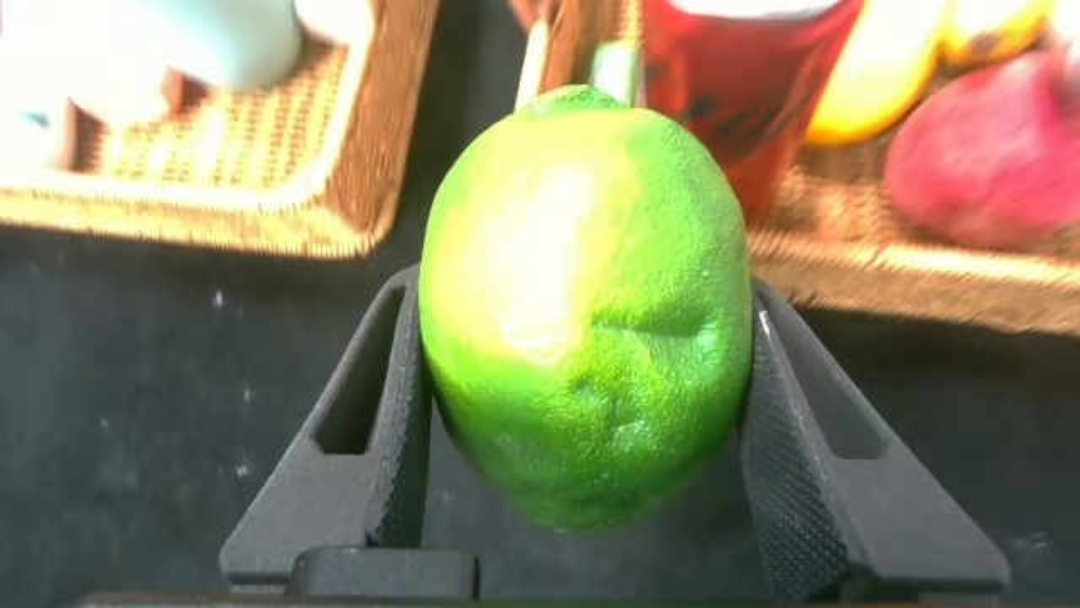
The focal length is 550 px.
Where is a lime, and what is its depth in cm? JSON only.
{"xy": [588, 304], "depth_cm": 8.6}
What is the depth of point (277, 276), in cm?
28.8
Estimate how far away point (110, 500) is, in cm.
27.0
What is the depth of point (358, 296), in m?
0.279
